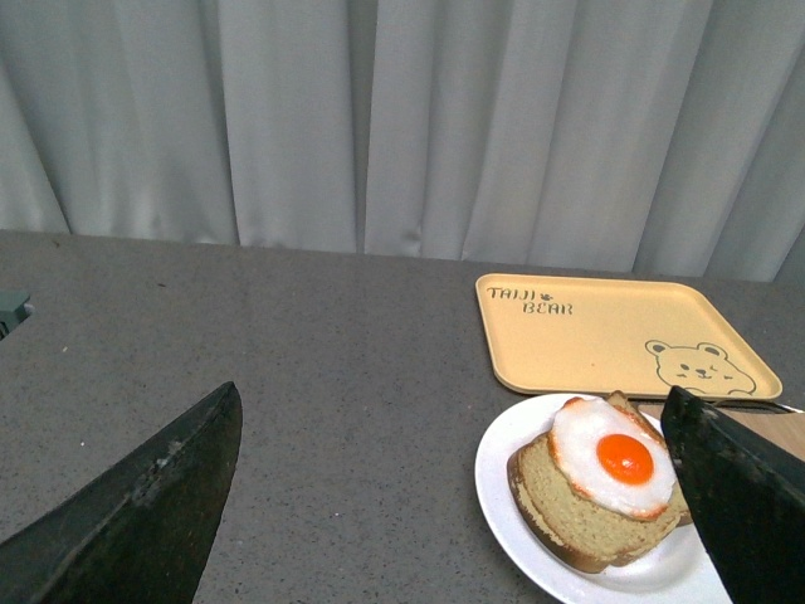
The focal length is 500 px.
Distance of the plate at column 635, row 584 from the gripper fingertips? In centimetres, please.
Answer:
Around 32.7 cm, I'd say.
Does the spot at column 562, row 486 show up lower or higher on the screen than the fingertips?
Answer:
The spot at column 562, row 486 is lower in the picture.
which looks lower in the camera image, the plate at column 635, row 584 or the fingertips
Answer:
In the camera image, the plate at column 635, row 584 appears lower than the fingertips.
